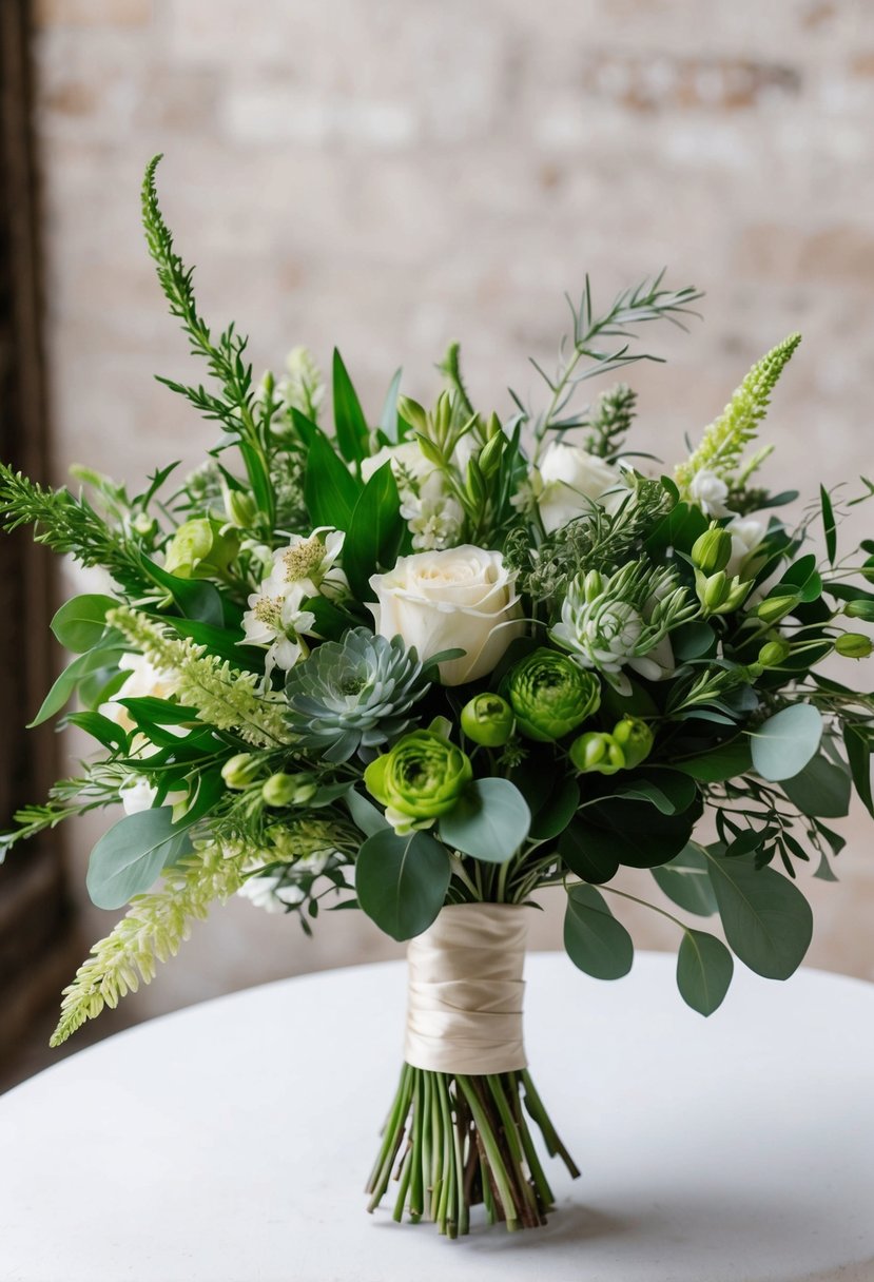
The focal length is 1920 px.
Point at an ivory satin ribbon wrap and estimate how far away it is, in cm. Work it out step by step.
Pixel: (468, 990)
Edge pixels: (455, 1072), (481, 904)
Apparent span = sqrt((481 - 455)^2 + (1072 - 904)^2) = 170 px
Actual span ≈ 7.5 cm
Distance from the camera = focal length * actual span / apparent span = 1920 * 7.5 / 170 = 84.7 cm
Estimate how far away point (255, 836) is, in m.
0.758
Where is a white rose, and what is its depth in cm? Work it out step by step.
Pixel: (451, 607)
Edge pixels: (370, 581), (522, 633)
Apparent span = sqrt((522 - 370)^2 + (633 - 581)^2) = 161 px
Actual span ≈ 6.4 cm
Distance from the camera = focal length * actual span / apparent span = 1920 * 6.4 / 161 = 76.3 cm
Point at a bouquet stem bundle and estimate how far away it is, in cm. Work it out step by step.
Pixel: (467, 1151)
Edge pixels: (382, 1144), (571, 1159)
Apparent span = sqrt((571 - 382)^2 + (1159 - 1144)^2) = 190 px
Actual span ≈ 8.5 cm
Distance from the camera = focal length * actual span / apparent span = 1920 * 8.5 / 190 = 85.9 cm
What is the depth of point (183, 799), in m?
0.788
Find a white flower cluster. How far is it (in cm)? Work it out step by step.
Pixel: (292, 597)
Edge pixels: (267, 675), (327, 529)
Apparent span = sqrt((327 - 267)^2 + (675 - 529)^2) = 158 px
Actual span ≈ 6.4 cm
Distance from the camera = focal length * actual span / apparent span = 1920 * 6.4 / 158 = 77.8 cm
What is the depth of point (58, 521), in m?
0.773
